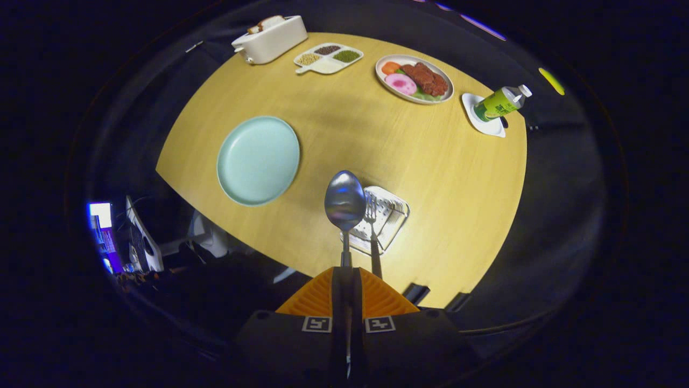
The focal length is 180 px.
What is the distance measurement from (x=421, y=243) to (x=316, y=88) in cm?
45.8

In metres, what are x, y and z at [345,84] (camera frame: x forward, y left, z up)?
(0.328, 0.010, 0.314)

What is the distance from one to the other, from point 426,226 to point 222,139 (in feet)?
1.740

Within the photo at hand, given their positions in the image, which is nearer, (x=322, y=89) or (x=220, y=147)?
(x=220, y=147)

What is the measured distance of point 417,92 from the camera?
1.019ft

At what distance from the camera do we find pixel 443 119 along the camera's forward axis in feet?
1.056

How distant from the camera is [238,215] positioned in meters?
0.332

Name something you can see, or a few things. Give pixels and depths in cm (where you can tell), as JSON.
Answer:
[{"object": "metal spoon", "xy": [344, 200], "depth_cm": 15.7}, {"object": "round wooden table", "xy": [430, 178], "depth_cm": 32.4}, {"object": "white saucer", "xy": [490, 128], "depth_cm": 30.6}, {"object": "pale green plate", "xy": [258, 159], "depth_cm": 33.0}, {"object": "wire cutlery holder", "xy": [388, 215]}]

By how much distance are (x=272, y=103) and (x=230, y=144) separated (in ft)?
0.490

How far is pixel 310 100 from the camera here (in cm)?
33.1

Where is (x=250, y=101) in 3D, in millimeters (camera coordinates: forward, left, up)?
(333, 256, 295)

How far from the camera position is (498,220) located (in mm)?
319

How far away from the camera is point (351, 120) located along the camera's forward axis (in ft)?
1.082

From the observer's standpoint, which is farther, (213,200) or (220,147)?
(213,200)

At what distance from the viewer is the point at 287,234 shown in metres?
0.329

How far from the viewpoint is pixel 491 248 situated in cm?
32.1

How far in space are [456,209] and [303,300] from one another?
34.9 cm

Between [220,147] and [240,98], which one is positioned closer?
[220,147]
